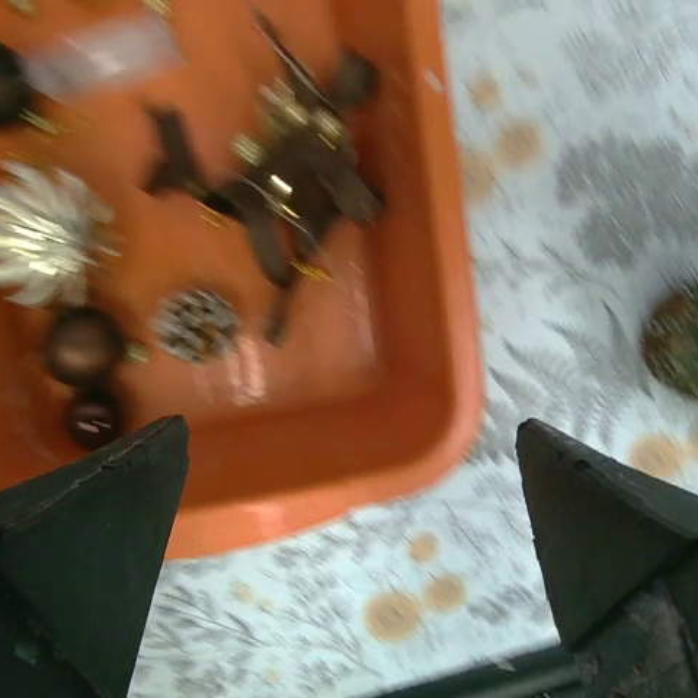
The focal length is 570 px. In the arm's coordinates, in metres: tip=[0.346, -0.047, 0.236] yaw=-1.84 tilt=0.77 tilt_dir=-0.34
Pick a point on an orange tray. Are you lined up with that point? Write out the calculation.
Orange tray: at (343, 418)
Where the gripper would land if lowered straight down: (330, 349)
Error right in the image ≈ 0.007 m
Error up in the image ≈ -0.038 m
Image right, in the arm's axes = (cos(yaw), sin(yaw)) = (cos(-1.84), sin(-1.84)) = (-0.266, -0.964)
Image up, in the arm's axes = (-sin(yaw), cos(yaw)) = (0.964, -0.266)
Move = error right × image right + error up × image up = 0.007 × (-0.266, -0.964) + (-0.038) × (0.964, -0.266) = (-0.038, 0.003) m
Goal = tip + move = (0.346, -0.047) + (-0.038, 0.003) = (0.308, -0.044) m
Length of the move = √((-0.038)² + 0.003²) = 0.038 m
Lined up (within 0.02 m)? 0.038 ≥ 0.02, so no
